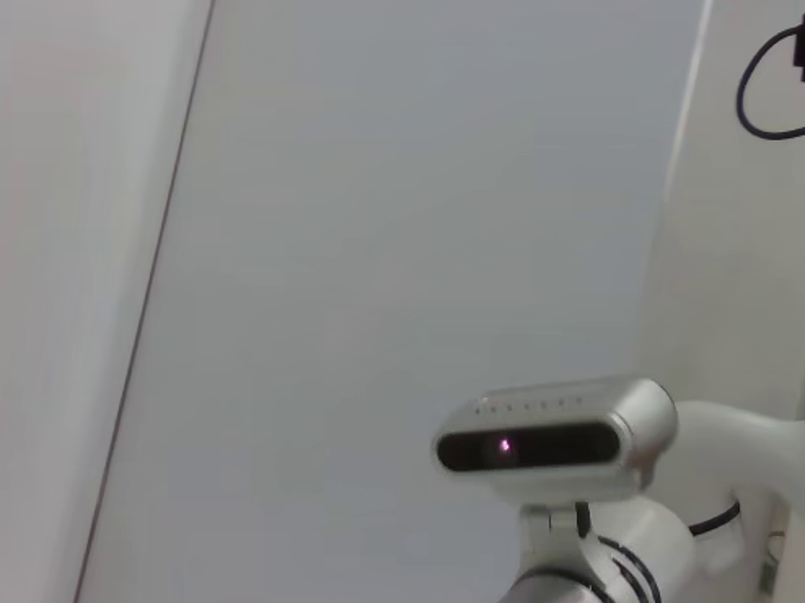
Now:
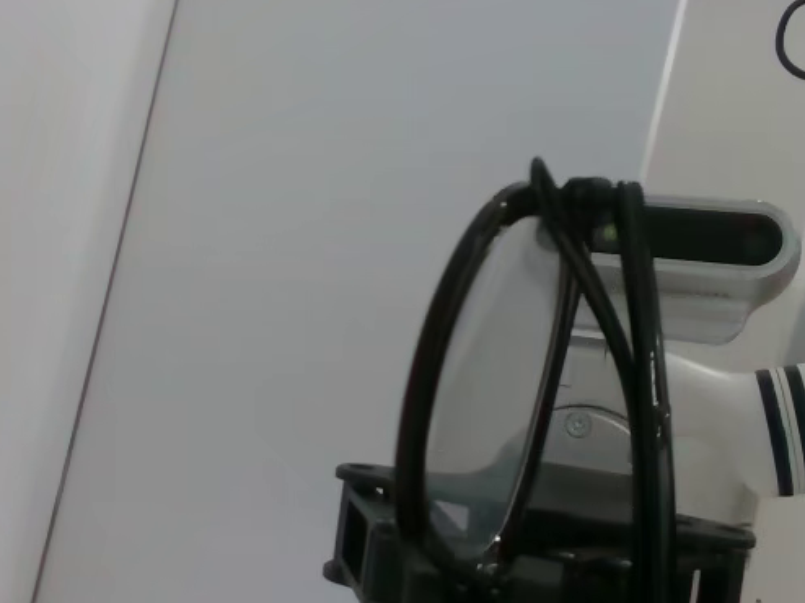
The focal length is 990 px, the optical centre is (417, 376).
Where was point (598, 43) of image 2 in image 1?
[625, 54]
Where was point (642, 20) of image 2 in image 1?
[669, 31]
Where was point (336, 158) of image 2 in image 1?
[366, 172]
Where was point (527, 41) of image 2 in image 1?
[554, 54]
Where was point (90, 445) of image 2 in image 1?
[128, 456]
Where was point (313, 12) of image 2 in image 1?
[343, 29]
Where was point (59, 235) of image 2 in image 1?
[98, 251]
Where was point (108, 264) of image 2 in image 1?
[144, 279]
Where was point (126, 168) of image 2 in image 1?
[161, 185]
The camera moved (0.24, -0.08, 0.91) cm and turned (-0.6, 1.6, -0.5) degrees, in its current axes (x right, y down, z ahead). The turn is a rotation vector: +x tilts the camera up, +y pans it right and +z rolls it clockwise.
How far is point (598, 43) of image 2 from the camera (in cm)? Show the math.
In image 1: (625, 54)
Lens distortion: small
Corrected for the turn = (625, 54) rotated by (0.6, -1.6, 0.5) degrees = (600, 46)
Parallax in y = 46 - 43 = 3 px, too small to triangulate
Depth ~ 74.6 cm
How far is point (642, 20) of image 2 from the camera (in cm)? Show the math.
In image 1: (669, 31)
Lens distortion: small
Corrected for the turn = (669, 31) rotated by (0.6, -1.6, 0.5) degrees = (644, 24)
Parallax in y = 24 - 20 = 4 px, too small to triangulate
Depth ~ 74.4 cm
